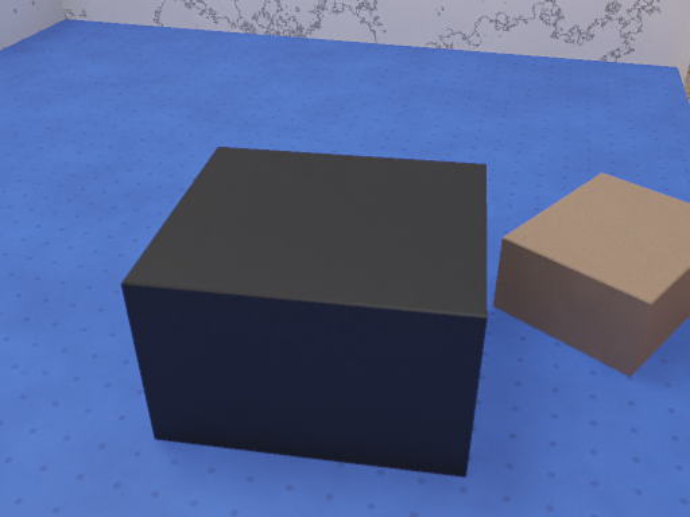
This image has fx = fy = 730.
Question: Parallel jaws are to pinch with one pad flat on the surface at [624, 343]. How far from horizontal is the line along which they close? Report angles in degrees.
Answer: 0 deg

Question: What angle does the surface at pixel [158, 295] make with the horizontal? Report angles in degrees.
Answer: 90 deg

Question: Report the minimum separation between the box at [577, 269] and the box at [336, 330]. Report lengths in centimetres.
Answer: 1.3 centimetres

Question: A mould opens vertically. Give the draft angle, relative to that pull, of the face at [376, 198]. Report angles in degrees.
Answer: 90 deg

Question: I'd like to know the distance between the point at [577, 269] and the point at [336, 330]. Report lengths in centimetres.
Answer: 15.7 centimetres

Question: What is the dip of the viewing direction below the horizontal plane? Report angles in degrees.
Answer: 34 deg

